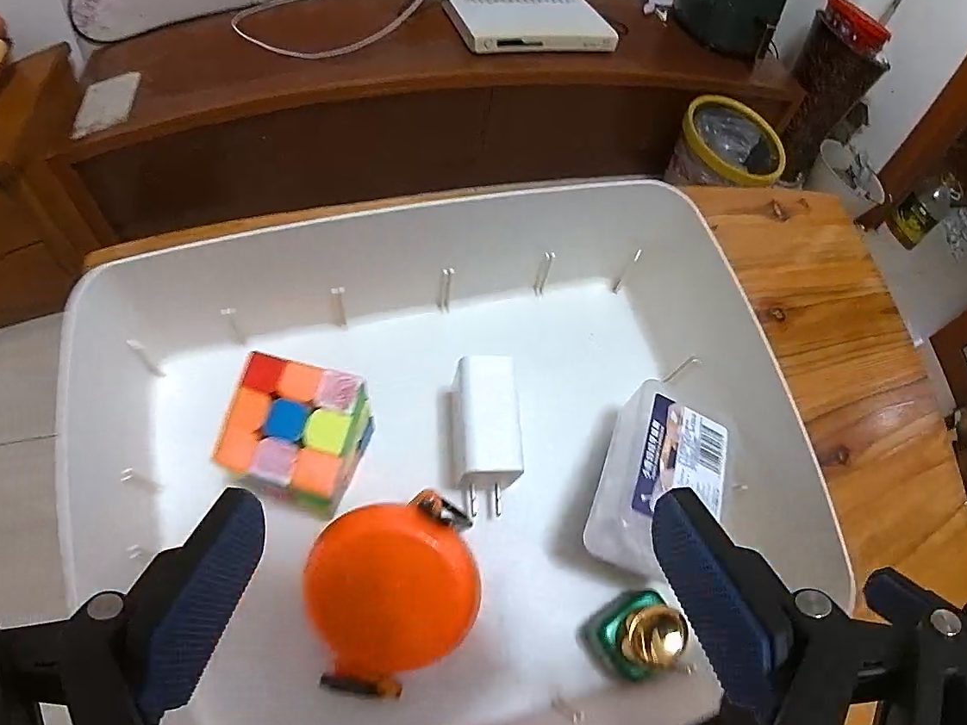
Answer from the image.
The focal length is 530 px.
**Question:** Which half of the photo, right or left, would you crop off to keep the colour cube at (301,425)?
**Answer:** right

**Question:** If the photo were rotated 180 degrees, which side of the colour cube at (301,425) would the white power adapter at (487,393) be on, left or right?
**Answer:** left

